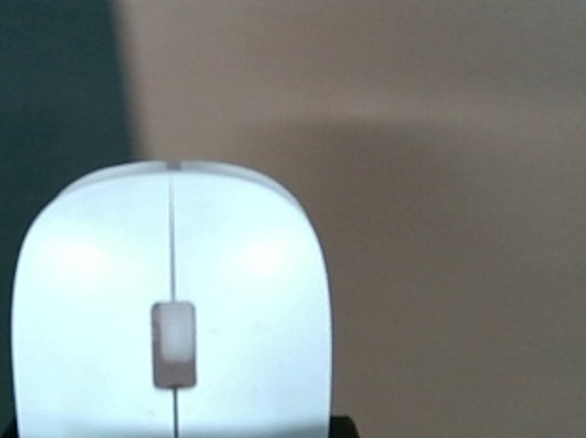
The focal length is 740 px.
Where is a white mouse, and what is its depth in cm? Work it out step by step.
Position in the image: (173, 311)
Edge pixels: (18, 403), (329, 403)
Span in the image = 329 - 18 = 311 px
True span ≈ 5.5 cm
Distance from the camera = focal length · true span / span in the image = 740 · 5.5 / 311 = 13.1 cm
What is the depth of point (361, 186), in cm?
22.4
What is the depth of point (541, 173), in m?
0.219
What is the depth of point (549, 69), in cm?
21.0
